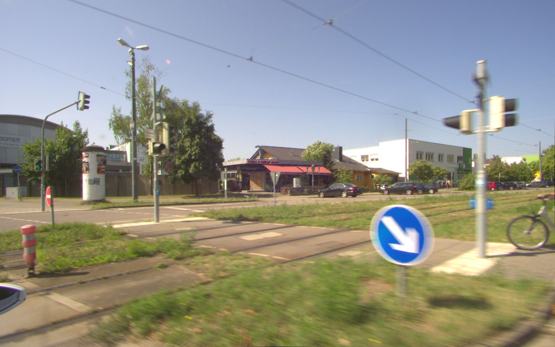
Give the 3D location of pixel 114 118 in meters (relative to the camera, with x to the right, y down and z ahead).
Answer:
(-14.83, -5.26, 25.76)

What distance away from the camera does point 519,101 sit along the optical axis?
506 cm

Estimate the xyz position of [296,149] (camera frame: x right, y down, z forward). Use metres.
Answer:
(3.43, -5.35, 53.21)

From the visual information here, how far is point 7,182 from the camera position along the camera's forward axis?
107 ft

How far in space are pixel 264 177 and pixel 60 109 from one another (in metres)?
23.5

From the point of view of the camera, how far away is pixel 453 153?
6573 centimetres

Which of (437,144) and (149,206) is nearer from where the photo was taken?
(149,206)

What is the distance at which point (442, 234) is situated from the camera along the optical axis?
7.65 m

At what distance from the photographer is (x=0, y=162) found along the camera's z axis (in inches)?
1390

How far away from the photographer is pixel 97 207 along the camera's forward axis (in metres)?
17.2

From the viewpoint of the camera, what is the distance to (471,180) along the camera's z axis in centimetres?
4673

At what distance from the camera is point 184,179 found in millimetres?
28907

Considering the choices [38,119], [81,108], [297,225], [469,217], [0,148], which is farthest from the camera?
[38,119]

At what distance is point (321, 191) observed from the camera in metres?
30.5

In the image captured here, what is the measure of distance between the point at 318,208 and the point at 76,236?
1060cm

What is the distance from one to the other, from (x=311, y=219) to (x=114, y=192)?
28.5 m

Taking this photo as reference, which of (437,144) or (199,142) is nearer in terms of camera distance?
(199,142)

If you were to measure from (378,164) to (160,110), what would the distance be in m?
55.8

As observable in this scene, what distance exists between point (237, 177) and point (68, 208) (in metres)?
20.5

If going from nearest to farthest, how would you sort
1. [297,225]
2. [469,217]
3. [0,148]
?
[297,225], [469,217], [0,148]

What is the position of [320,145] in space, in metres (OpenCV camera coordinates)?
(6.24, -4.66, 41.66)

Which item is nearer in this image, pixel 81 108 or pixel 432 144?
pixel 81 108

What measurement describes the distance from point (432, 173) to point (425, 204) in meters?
24.5
